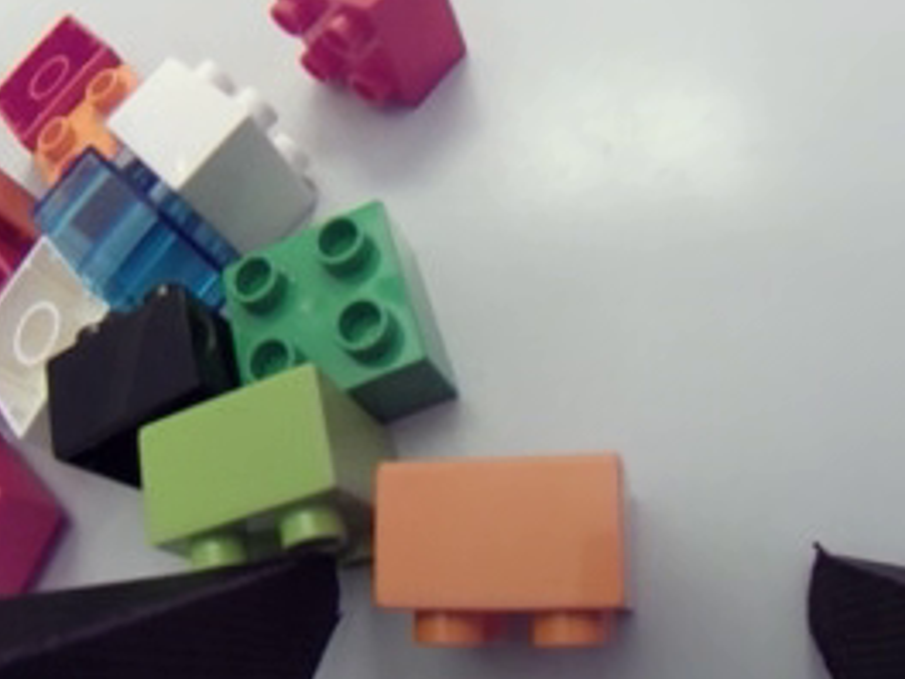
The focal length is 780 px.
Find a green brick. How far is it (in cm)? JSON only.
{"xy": [323, 296], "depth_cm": 12.3}
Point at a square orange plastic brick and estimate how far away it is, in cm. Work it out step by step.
Position in the image: (502, 529)
Edge pixels: (375, 550), (622, 550)
Size in pixels = 622 - 375 = 247 px
Real size ~ 3.1 cm
Distance from the camera = focal length * real size / size in pixels = 780 * 3.1 / 247 = 9.8 cm
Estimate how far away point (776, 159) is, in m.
0.141
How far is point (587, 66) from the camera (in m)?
0.154
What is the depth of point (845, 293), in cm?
13.1
